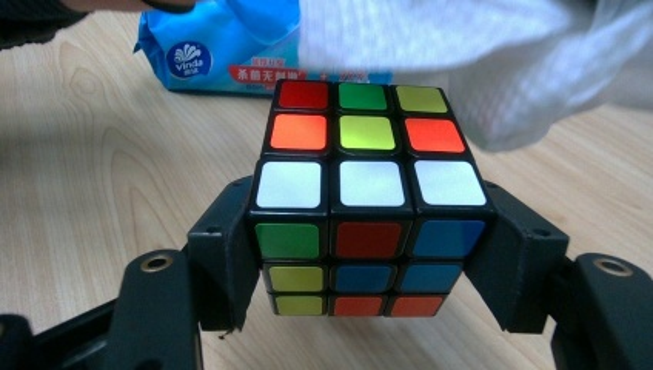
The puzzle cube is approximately 2 in in width.
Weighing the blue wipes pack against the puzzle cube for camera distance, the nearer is the puzzle cube.
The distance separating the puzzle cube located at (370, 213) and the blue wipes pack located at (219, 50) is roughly 9 in.
